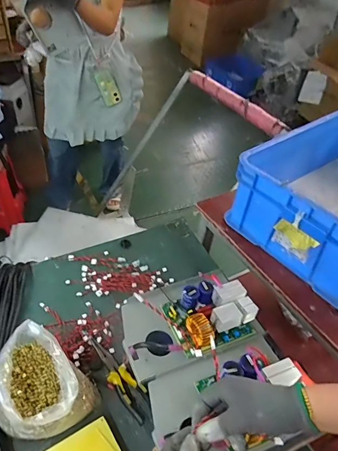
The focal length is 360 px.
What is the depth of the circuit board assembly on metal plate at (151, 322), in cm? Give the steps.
Opposite edges: (135, 375), (251, 335)
Real size parallel to the image plane ≈ 24.5 cm
Apparent size = sqrt((251 - 135)^2 + (375 - 335)^2) = 123 px
Depth = focal length * real size / apparent size = 360 * 24.5 / 123 = 71.7 cm
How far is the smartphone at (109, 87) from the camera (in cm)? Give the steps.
Opposite edges: (99, 68), (115, 105)
Real size parallel to the image plane ≈ 18.3 cm
Apparent size = sqrt((115 - 99)^2 + (105 - 68)^2) = 40 px
Depth = focal length * real size / apparent size = 360 * 18.3 / 40 = 164.7 cm
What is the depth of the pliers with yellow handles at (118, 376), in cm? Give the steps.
Opposite edges: (91, 338), (143, 425)
Real size parallel to the image plane ≈ 20.6 cm
Apparent size = sqrt((143 - 91)^2 + (425 - 338)^2) = 101 px
Depth = focal length * real size / apparent size = 360 * 20.6 / 101 = 73.4 cm
